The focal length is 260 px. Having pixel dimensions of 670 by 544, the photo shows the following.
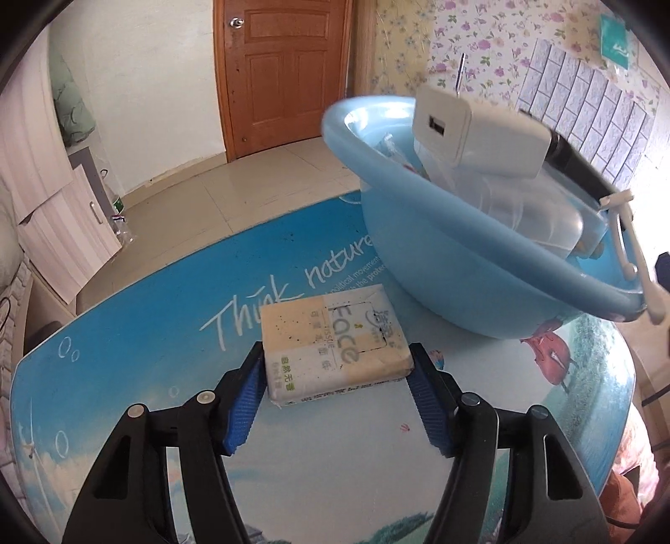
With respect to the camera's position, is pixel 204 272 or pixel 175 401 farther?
pixel 204 272

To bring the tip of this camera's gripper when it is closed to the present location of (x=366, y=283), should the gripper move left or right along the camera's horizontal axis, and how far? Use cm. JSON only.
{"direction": "right", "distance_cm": 2.0}

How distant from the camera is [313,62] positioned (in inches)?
46.17

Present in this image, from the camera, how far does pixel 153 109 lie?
838 mm

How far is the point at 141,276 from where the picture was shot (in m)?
0.820

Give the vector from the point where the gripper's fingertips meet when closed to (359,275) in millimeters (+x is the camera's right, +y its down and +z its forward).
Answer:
(15, -38, 42)

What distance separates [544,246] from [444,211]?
0.053 meters

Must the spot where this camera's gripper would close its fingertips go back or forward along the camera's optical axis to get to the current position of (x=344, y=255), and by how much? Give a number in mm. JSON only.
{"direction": "forward", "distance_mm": 55}

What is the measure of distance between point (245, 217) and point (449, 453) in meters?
1.137

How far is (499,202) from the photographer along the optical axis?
0.073 metres

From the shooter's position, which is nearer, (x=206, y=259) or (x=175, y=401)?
(x=175, y=401)

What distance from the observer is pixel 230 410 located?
2.72 inches

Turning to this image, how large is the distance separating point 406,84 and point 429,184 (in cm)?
164.3

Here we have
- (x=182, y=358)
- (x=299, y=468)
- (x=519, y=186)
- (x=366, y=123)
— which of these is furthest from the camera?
(x=366, y=123)

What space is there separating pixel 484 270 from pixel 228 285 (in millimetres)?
150

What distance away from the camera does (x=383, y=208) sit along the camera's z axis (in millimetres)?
117

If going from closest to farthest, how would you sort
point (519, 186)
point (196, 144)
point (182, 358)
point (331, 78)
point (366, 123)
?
point (519, 186) → point (182, 358) → point (366, 123) → point (196, 144) → point (331, 78)

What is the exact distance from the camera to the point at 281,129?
1433mm

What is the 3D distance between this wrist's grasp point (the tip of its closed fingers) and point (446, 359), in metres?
0.065

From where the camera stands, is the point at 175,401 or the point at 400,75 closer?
the point at 175,401

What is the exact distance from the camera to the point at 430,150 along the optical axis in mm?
87

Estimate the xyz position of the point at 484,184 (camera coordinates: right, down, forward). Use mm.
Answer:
(50, -33, 73)

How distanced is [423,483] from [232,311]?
0.146m

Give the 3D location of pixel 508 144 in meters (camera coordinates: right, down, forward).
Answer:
(0.057, -0.045, 0.063)

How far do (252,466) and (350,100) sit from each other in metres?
0.227

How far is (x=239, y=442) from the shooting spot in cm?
6.8

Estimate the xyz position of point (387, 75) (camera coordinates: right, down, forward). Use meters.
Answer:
(0.320, -1.300, 1.233)
